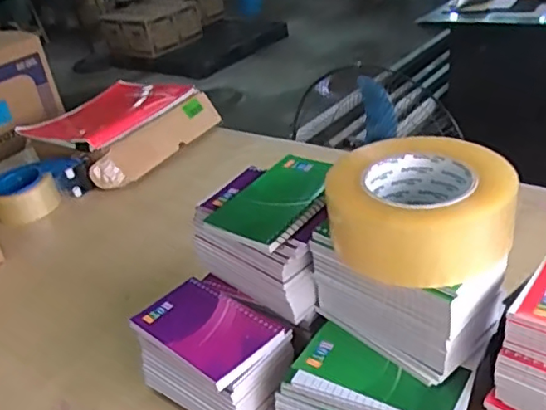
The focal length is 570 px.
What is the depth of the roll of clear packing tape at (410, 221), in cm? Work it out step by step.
Edges: (327, 209), (517, 209)
True span ~ 14.0 cm
Span in the image = 517 - 327 = 190 px
Distance from the camera = focal length * true span / span in the image = 570 * 14.0 / 190 = 42.0 cm
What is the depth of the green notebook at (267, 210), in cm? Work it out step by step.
Edges: (234, 239), (329, 163)
True span ~ 11.0 cm
Span in the image = sqrt((329 - 234)**2 + (239 - 163)**2) = 122 px
Distance from the camera = focal length * true span / span in the image = 570 * 11.0 / 122 = 51.4 cm
